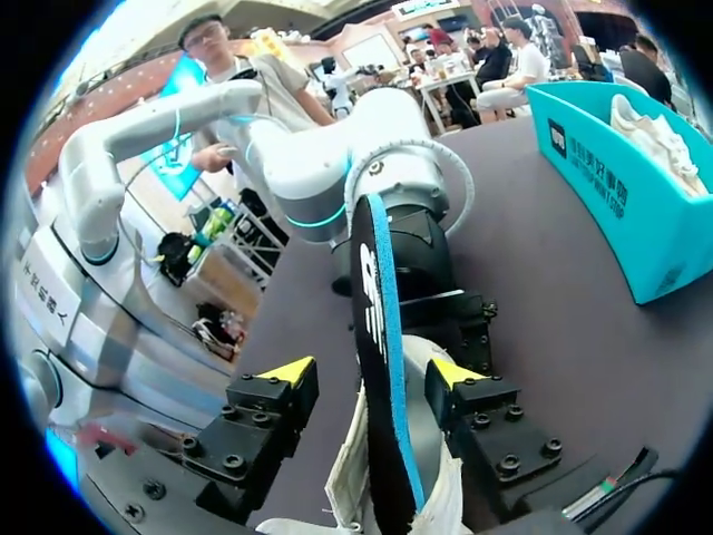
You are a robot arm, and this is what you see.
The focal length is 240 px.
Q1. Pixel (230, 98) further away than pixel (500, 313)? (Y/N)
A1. Y

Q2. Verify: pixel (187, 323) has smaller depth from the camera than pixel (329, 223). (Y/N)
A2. N

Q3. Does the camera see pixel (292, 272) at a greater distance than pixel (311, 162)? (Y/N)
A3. Y

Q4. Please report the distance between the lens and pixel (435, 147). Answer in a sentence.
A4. The depth of pixel (435, 147) is 19.3 cm.

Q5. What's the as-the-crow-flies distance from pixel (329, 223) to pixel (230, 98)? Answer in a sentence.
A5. Pixel (230, 98) lies at a distance from pixel (329, 223) of about 39.8 cm.

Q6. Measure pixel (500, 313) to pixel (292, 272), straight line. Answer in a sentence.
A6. Pixel (500, 313) and pixel (292, 272) sit about 41.5 cm from each other.

